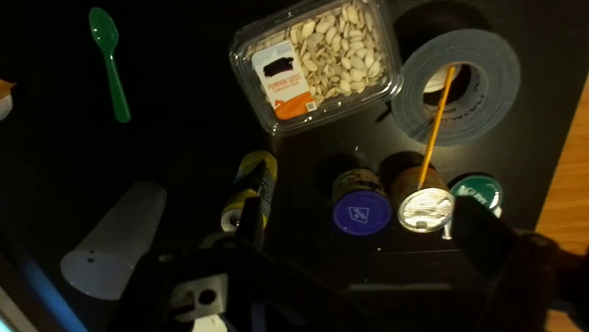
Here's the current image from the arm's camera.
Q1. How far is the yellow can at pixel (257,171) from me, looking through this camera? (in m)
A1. 0.499 m

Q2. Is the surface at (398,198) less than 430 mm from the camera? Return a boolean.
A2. false

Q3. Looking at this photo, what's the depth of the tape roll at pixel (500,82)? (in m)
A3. 0.432 m

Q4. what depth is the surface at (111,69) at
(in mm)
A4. 476 mm

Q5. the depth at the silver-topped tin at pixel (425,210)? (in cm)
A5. 53.0 cm

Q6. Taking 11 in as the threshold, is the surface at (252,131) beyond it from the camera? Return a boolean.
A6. true

